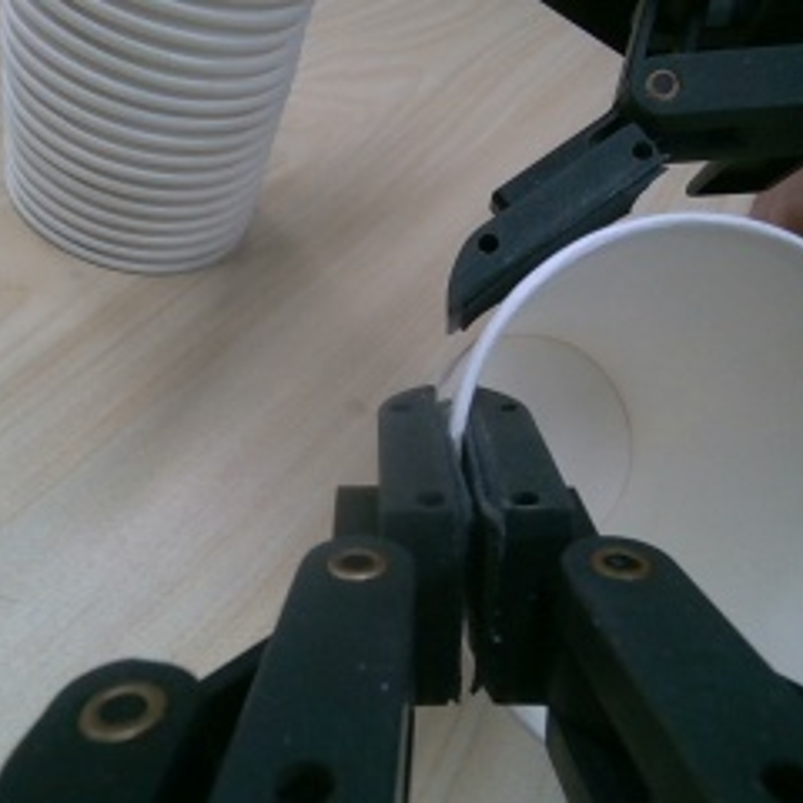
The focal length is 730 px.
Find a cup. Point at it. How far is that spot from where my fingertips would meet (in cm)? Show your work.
Where the fingertips would meet: at (440, 450), depth ≈ 11.4 cm
Cup: at (148, 81), depth ≈ 16.6 cm
Forward = object depth − fingertip depth = 16.6 − 11.4 = 5.2 cm
Right of the fingertips ≈ -6.2 cm
Down from the fingertips ≈ -8.1 cm
Total distance = √(forward² + right² + down²) = √(5.2² + (-6.2)² + (-8.1)²) = 11.4 cm
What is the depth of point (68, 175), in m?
0.19
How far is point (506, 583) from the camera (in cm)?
7.1
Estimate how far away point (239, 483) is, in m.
0.18
